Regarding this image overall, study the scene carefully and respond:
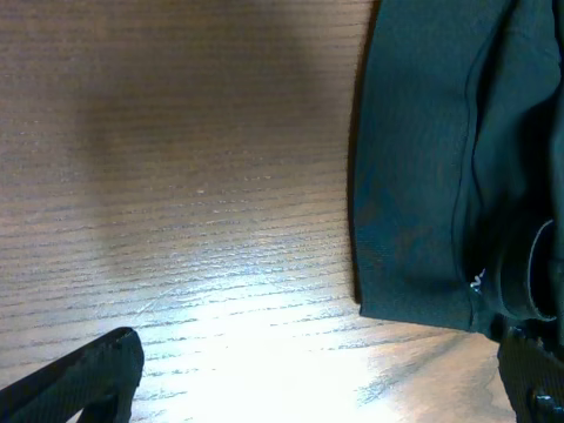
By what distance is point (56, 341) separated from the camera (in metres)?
0.17

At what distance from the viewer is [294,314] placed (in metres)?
0.19

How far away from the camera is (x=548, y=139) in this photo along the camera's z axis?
7.41 inches

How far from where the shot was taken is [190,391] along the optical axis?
180 millimetres

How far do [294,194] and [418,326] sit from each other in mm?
99

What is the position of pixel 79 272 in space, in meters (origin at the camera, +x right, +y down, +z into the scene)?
(-0.084, 0.025, 0.168)

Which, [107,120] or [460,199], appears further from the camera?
[460,199]

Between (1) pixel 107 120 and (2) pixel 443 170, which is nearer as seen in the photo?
(1) pixel 107 120

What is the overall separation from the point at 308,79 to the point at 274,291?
0.336ft

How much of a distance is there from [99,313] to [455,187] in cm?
17.8

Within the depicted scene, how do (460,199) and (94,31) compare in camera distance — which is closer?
(94,31)

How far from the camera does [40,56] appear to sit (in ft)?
0.53

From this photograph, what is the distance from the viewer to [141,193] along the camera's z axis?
0.559 feet

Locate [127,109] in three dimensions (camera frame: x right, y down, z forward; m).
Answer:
(-0.064, -0.043, 0.167)

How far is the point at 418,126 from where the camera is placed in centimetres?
18.7

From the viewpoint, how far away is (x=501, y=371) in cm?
9.1

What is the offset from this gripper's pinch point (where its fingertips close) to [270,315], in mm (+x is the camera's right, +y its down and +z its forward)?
(-14, 16, 90)

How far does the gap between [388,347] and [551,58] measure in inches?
7.15

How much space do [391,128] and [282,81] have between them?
5.8 centimetres

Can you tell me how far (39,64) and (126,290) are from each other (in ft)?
0.32

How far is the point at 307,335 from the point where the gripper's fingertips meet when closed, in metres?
0.10

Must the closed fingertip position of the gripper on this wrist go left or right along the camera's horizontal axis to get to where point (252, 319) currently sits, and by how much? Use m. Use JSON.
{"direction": "left", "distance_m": 0.023}

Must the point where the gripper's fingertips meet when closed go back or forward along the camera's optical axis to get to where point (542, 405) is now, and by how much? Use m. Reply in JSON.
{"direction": "back", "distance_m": 0.018}

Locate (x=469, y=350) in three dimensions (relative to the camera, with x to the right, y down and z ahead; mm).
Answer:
(107, 80, 207)

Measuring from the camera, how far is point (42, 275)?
16.6 centimetres
